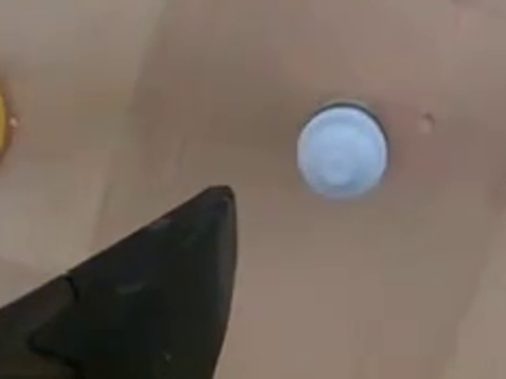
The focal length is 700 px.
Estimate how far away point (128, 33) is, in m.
0.167
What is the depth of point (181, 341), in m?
0.087
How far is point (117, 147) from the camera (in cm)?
17.0
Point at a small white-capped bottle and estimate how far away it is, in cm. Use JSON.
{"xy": [343, 149], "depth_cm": 12.6}
